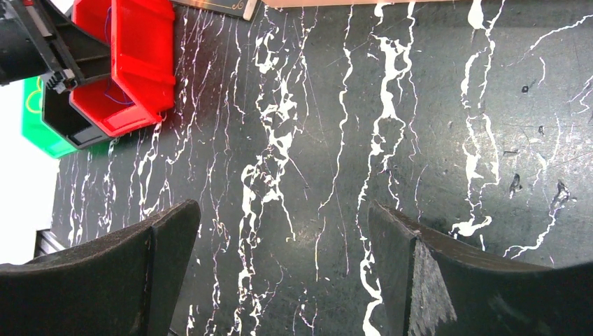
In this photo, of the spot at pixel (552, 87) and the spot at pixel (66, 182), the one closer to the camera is the spot at pixel (552, 87).
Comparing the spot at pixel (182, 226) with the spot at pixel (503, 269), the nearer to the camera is the spot at pixel (503, 269).
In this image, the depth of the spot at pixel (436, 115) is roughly 20.5 cm.
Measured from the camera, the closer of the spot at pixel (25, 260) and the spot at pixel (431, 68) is the spot at pixel (431, 68).
